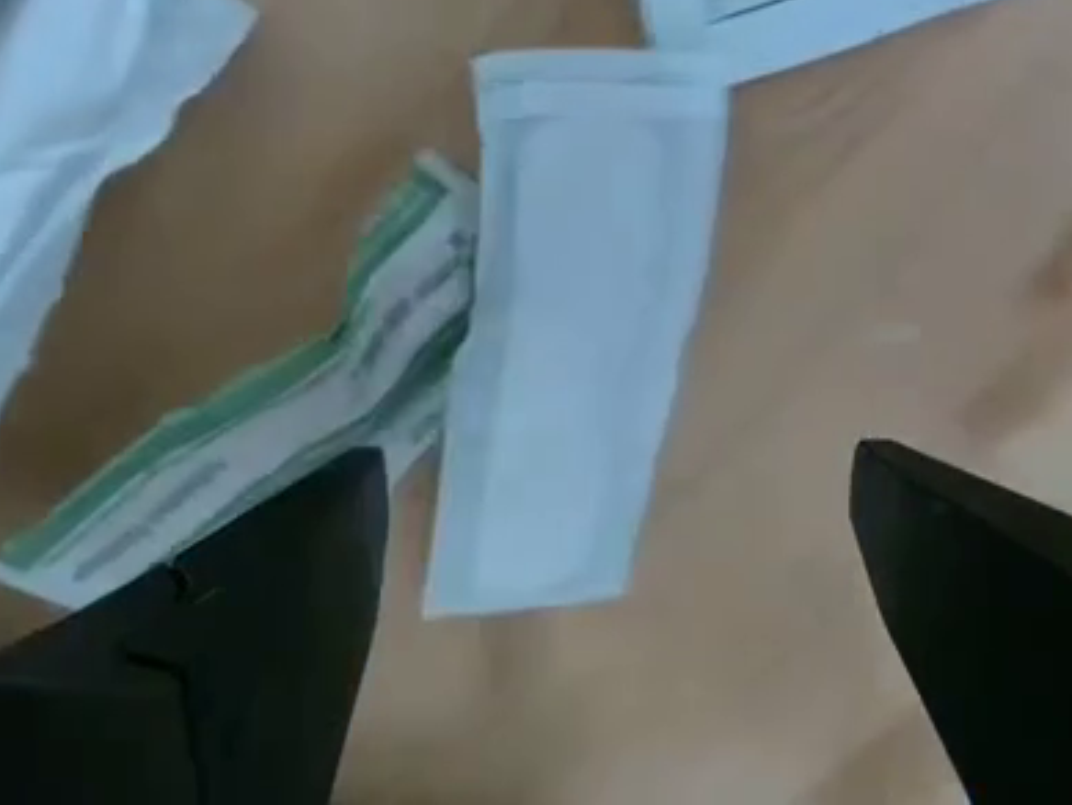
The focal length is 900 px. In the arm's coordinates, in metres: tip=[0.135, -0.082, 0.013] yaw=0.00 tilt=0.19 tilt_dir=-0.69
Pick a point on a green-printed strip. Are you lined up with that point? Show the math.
Green-printed strip: pixel (252, 434)
Spot straight below the gripper: (585, 399)
Offset right in the image ~ -0.046 m
Offset up in the image ~ -0.003 m
Image right, in the arm's axes = (cos(yaw), sin(yaw)) = (cos(0.00), sin(0.00)) = (1.000, 0.000)
Image up, in the arm's axes = (-sin(yaw), cos(yaw)) = (0.000, 1.000)
Move = offset right * image right + offset up * image up = -0.046 * (1.000, 0.000) + (-0.003) * (0.000, 1.000) = (-0.046, -0.003) m
New position = tip + move = (0.135, -0.082) + (-0.046, -0.003) = (0.089, -0.085) m
Length of the move = sqrt((-0.046)**2 + (-0.003)**2) = 0.046 m
Lined up (within 0.02 m)? 0.046 >= 0.02, so no
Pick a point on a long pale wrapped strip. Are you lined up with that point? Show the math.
Long pale wrapped strip: pixel (566, 368)
Spot straight below the gripper: (585, 399)
Offset right in the image ~ -0.003 m
Offset up in the image ~ 0.005 m
Image right, in the arm's axes = (cos(yaw), sin(yaw)) = (cos(0.00), sin(0.00)) = (1.000, 0.000)
Image up, in the arm's axes = (-sin(yaw), cos(yaw)) = (0.000, 1.000)
Move = offset right * image right + offset up * image up = -0.003 * (1.000, 0.000) + 0.005 * (0.000, 1.000) = (-0.003, 0.005) m
New position = tip + move = (0.135, -0.082) + (-0.003, 0.005) = (0.132, -0.077) m
Length of the move = sqrt((-0.003)**2 + 0.005**2) = 0.006 m
Lined up (within 0.02 m)? 0.006 < 0.02, so yes
